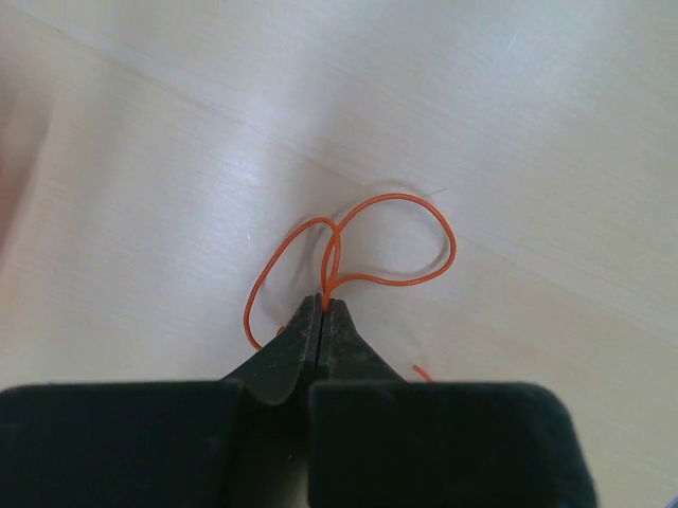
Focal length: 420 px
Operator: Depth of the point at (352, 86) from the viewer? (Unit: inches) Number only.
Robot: 5
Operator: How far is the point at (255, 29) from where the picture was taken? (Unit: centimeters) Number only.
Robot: 13
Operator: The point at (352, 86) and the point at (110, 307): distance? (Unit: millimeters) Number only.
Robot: 121
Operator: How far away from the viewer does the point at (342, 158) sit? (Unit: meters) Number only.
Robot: 0.14
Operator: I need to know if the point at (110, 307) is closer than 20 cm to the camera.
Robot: yes
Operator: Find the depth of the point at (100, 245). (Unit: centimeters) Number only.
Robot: 15
